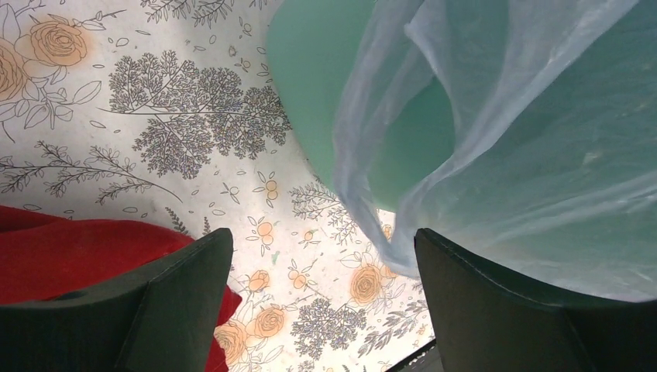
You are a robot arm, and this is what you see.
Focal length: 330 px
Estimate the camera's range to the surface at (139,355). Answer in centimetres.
7.5
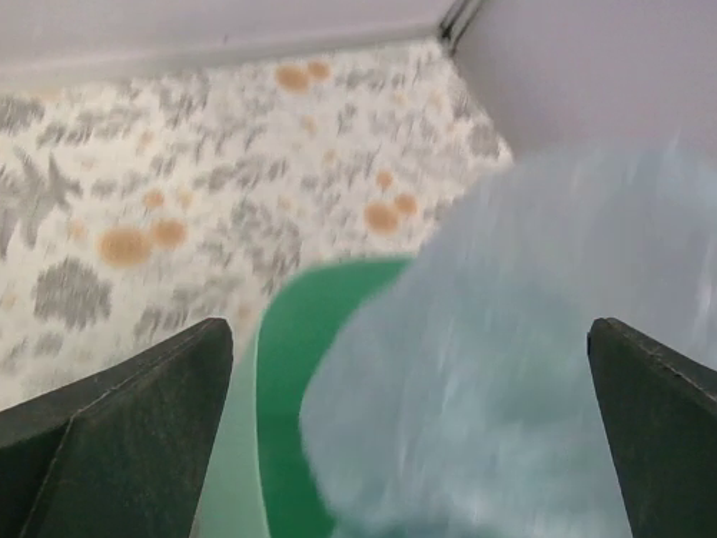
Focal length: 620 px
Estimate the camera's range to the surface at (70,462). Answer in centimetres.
8.4
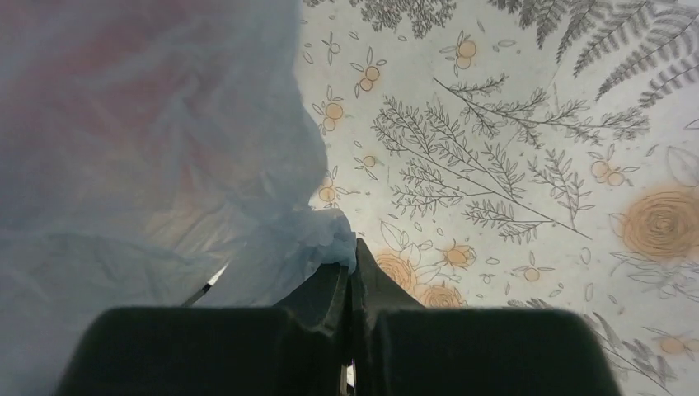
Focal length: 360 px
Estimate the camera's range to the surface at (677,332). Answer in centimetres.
21.2
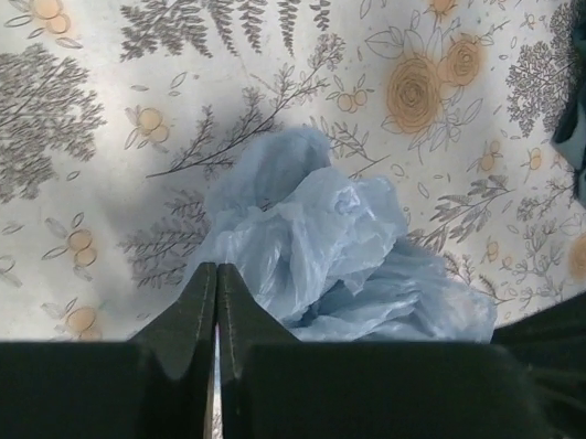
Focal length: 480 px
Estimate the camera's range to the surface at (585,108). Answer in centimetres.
34.4
